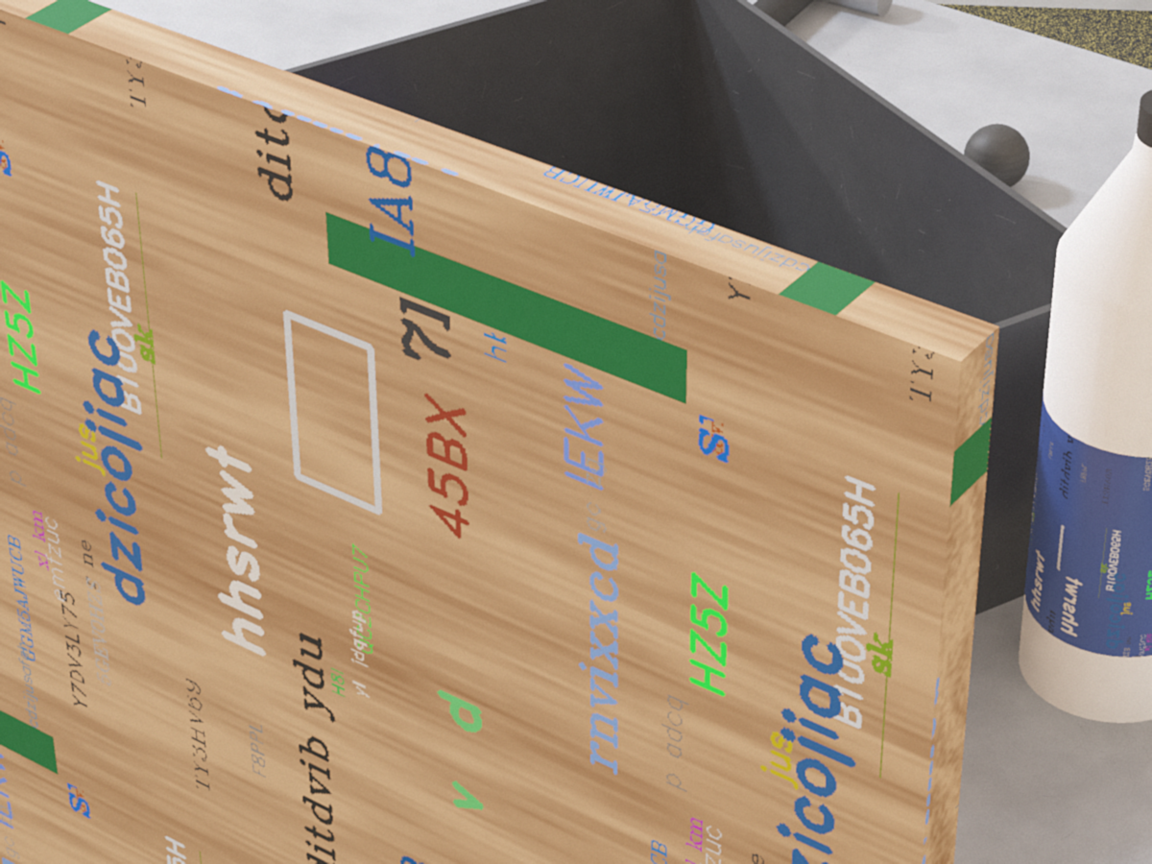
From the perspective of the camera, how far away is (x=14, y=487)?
1.106 meters

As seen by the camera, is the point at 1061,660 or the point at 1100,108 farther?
the point at 1100,108

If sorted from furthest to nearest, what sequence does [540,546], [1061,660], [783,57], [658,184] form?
[658,184]
[783,57]
[1061,660]
[540,546]

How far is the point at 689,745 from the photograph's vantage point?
96.0cm

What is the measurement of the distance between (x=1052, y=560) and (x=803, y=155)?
1.149 feet

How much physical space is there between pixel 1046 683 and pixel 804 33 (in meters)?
0.684

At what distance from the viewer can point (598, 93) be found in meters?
1.823

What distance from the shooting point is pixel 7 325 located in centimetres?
106.3

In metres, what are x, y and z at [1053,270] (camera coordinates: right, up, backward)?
(0.236, 0.080, -1.583)

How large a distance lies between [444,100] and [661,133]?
157 millimetres

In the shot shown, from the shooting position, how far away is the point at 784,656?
916 millimetres

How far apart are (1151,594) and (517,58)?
0.507m

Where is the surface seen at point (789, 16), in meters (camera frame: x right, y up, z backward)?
(0.139, 0.270, -2.087)

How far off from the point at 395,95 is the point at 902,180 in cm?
28.3

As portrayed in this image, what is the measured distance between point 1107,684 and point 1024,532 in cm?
10.2

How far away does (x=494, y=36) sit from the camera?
1763 mm

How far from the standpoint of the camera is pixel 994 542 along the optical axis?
5.162 feet

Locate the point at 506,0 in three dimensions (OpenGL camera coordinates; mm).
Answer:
(-46, 287, -2137)

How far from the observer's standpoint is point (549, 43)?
5.860ft

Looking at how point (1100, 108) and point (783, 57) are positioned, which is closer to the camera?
point (783, 57)

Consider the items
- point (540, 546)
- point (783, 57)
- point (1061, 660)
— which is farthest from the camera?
point (783, 57)

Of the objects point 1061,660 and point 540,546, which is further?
point 1061,660

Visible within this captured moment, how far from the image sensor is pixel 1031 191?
193.0 centimetres
